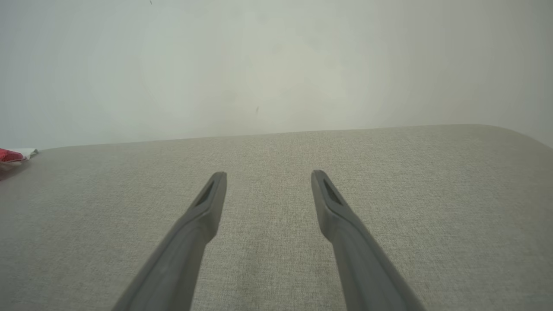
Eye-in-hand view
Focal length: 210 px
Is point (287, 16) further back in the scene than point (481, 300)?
yes

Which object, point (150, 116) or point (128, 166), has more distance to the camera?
point (150, 116)

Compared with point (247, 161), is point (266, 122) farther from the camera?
yes

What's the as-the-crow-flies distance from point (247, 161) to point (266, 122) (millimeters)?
272 mm

